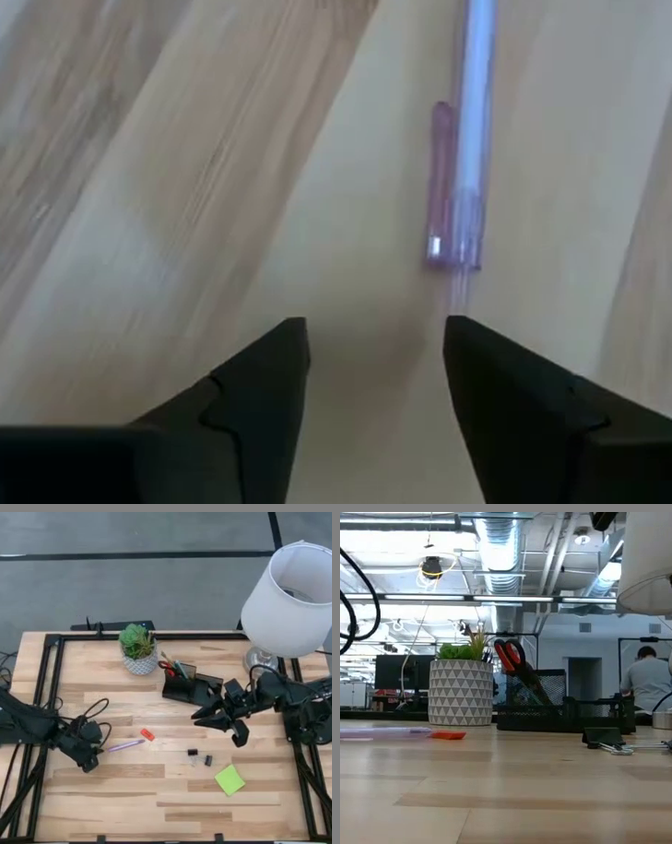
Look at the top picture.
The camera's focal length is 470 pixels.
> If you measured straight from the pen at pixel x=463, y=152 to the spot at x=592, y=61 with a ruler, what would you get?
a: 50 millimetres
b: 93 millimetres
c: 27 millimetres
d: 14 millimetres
a: 50 millimetres
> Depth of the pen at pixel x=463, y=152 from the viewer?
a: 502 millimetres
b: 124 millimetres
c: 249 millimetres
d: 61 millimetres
b: 124 millimetres
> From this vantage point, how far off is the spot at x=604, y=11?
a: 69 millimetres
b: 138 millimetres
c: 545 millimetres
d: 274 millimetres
b: 138 millimetres
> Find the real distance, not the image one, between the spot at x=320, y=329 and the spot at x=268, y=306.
13 millimetres
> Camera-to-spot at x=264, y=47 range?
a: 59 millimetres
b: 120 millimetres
b: 120 millimetres
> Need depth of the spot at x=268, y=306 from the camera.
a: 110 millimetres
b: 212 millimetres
a: 110 millimetres
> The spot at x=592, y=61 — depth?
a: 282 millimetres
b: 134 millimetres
b: 134 millimetres
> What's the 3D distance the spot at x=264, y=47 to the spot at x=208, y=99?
20 millimetres
